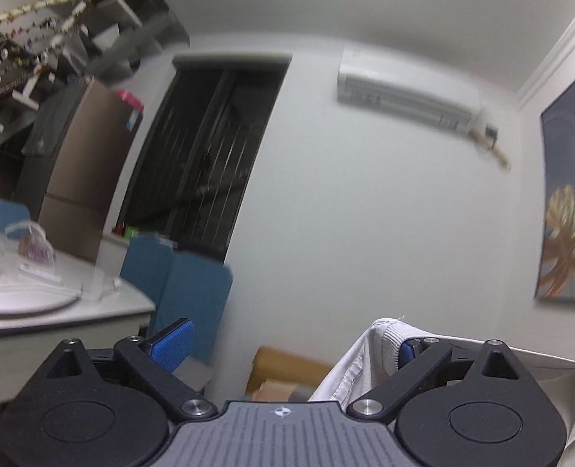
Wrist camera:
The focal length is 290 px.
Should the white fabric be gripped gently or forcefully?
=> gently
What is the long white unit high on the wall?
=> an air conditioner
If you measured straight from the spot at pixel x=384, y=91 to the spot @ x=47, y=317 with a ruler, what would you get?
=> 1.68 m
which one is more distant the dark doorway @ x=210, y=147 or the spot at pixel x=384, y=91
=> the dark doorway @ x=210, y=147
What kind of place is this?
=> an indoor room
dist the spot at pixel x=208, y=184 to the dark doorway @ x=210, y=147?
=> 0.27 m
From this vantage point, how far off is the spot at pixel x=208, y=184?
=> 1.75 m
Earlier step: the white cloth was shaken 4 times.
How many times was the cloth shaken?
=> 4 times
